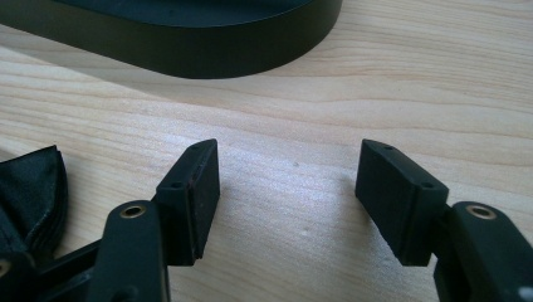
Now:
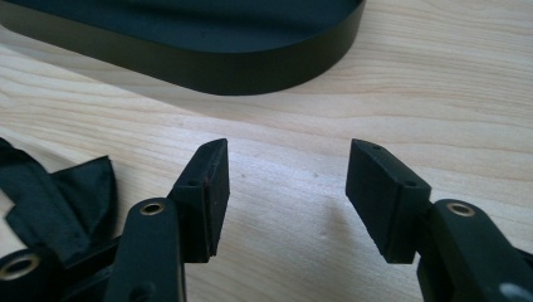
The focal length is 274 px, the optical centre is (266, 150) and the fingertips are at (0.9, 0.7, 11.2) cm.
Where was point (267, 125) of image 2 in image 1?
[242, 110]
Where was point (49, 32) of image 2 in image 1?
out of view
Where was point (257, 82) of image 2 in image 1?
[231, 63]
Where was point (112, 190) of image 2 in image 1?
[59, 186]
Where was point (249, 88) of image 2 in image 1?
[224, 70]
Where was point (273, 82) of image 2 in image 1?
[251, 63]
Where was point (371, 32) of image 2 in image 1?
[353, 12]
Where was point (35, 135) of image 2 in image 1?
out of view
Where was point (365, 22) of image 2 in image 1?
[346, 1]
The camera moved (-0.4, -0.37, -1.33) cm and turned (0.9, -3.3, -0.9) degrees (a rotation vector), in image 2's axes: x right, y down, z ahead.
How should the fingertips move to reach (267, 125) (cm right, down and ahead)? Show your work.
In image 1: (242, 110)
Lens distortion: small
Corrected for the turn = (242, 110) rotated by (-0.9, 3.3, 0.9) degrees = (258, 114)
Parallax in y = 114 - 125 = -11 px
Pixels from centre = 114 - 150 = -36 px
Depth = (focal length × move down - pixels from centre × move ahead) / parallax = (274 × (-0.37) - (-36) × (-1.33)) / (-11) = (-101.38 - 47.88) / (-11) = -149.26 / (-11) = 13.6 cm
Right of the camera = (x - centre x) × depth / focal length = (267 - 266) × 13.6 / 274 = 0.0 cm
Down from the camera = (y - centre y) × depth / focal length = (125 - 150) × 13.6 / 274 = -1.2 cm
Offset = (right, down, depth) - fingertips = (0.0, -1.2, 13.6) - (0.9, 0.7, 11.2) = (-0.9, -1.9, 2.4) cm
Between the fingers? no
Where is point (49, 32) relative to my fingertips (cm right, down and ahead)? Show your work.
In image 1: out of view, so can't triangulate
Depth ≈ 16.8 cm
Right of the camera ≈ -13.4 cm
Down from the camera ≈ -7.4 cm
Offset = (right, down, depth) - fingertips = (-13.4, -7.4, 16.8) - (0.9, 0.7, 11.2) = (-14.3, -8.1, 5.6) cm
Between the fingers? no
